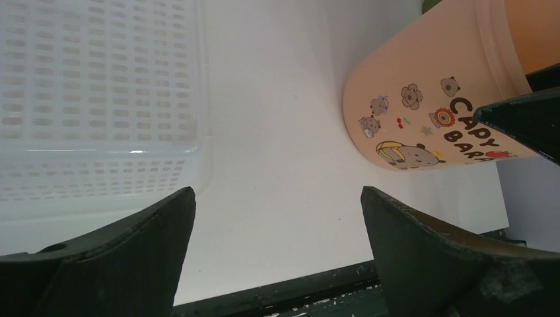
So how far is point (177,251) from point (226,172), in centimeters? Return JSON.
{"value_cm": 23.6}

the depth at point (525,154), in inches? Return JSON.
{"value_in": 11.4}

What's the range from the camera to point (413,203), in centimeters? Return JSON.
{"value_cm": 51.8}

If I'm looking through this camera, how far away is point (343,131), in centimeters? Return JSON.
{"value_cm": 46.3}

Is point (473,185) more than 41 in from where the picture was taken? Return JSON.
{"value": false}

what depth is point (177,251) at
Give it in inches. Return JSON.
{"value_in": 4.8}

